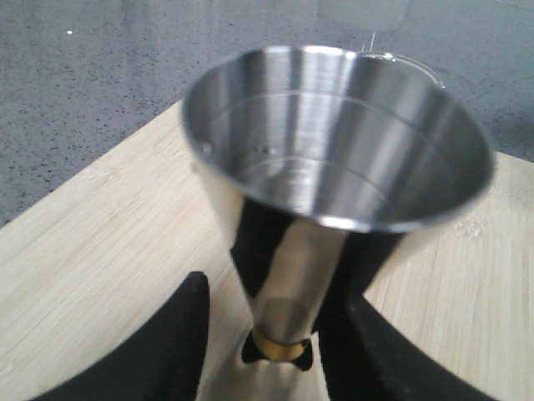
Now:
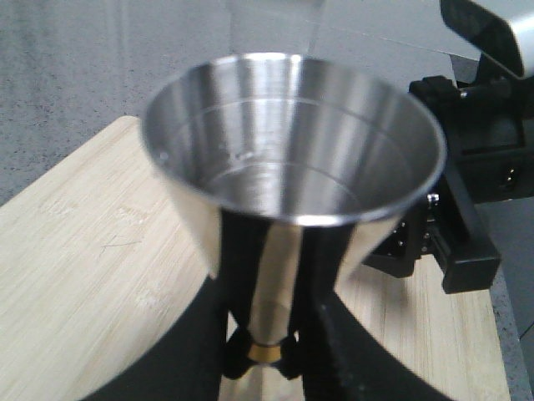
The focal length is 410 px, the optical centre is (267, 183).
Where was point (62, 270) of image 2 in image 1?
[178, 209]
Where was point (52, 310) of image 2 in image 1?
[170, 247]
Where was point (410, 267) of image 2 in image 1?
moved
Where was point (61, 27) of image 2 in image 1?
out of view
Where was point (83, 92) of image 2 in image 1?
[186, 43]
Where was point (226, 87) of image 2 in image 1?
moved
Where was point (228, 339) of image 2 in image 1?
on the gripper
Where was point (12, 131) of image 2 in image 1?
[121, 76]
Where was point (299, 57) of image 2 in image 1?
moved
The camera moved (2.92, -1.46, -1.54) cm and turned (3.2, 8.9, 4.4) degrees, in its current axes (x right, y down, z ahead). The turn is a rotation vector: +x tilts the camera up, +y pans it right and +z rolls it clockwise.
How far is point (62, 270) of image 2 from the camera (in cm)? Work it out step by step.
In image 1: (178, 209)
Lens distortion: small
Corrected for the turn = (178, 209) rotated by (-3.2, -8.9, -4.4) degrees = (111, 244)
Shift in x = 111 - 62 = 49 px
Pixels from centre = 111 - 267 = -156 px
Depth = (focal length * move right - pixels from centre * move ahead) / shift = (410 * 2.92 - (-156) * (-1.54)) / 49 = (1197.2 - 240.24) / 49 = 956.96 / 49 = 19.5 cm
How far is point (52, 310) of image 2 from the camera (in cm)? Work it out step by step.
In image 1: (170, 247)
Lens distortion: small
Corrected for the turn = (170, 247) rotated by (-3.2, -8.9, -4.4) degrees = (105, 285)
Shift in x = 105 - 52 = 53 px
Pixels from centre = 105 - 267 = -162 px
Depth = (focal length * move right - pixels from centre * move ahead) / shift = (410 * 2.92 - (-162) * (-1.54)) / 53 = (1197.2 - 249.48) / 53 = 947.72 / 53 = 17.9 cm
